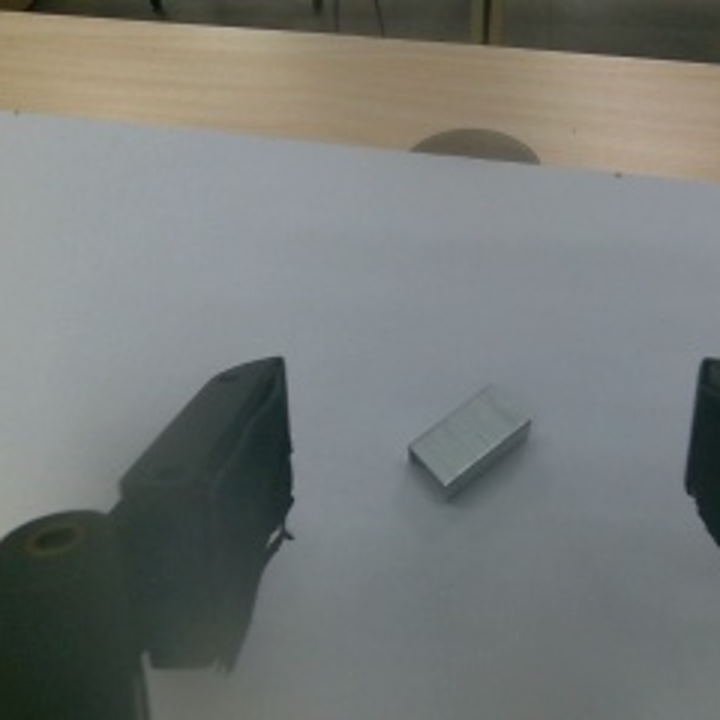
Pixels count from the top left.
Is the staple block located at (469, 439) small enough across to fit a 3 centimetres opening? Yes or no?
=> yes
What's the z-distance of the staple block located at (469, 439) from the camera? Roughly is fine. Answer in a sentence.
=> The staple block located at (469, 439) has a depth from the camera of 14 centimetres.
